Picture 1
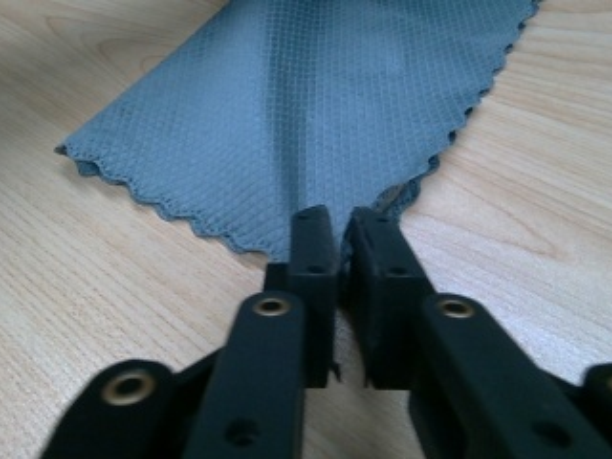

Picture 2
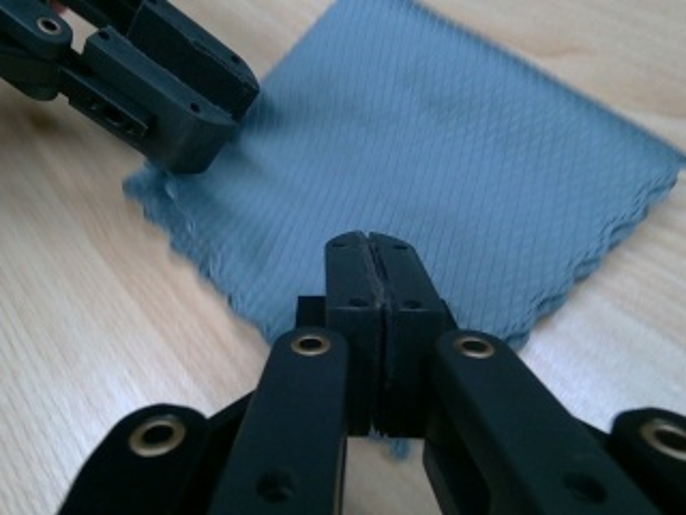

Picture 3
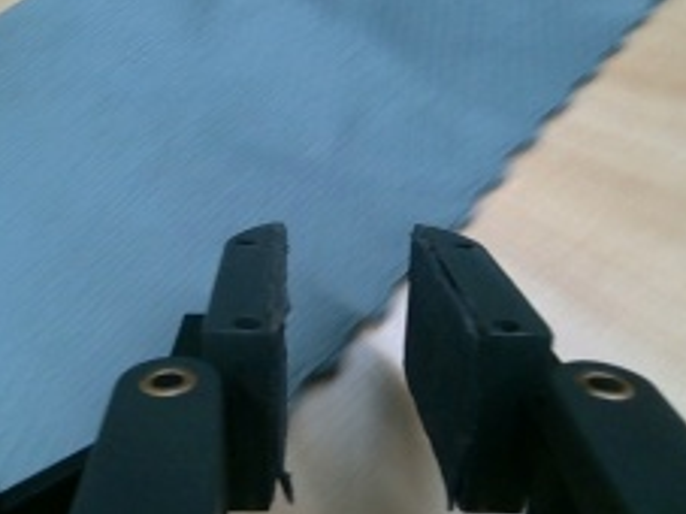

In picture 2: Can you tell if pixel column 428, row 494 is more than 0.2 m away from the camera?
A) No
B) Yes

A)

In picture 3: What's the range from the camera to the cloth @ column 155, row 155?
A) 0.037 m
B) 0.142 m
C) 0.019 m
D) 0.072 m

B)

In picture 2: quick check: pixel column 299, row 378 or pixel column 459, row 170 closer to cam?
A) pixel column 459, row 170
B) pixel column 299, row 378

B)

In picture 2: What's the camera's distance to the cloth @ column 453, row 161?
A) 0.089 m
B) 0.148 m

B)

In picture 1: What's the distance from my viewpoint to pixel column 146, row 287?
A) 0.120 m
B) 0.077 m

A)

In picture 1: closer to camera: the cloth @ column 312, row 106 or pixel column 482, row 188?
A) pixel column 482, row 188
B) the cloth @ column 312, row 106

A)

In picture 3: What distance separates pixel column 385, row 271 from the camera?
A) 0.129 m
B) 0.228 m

A)

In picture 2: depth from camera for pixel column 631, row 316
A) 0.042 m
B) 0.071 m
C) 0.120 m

C)

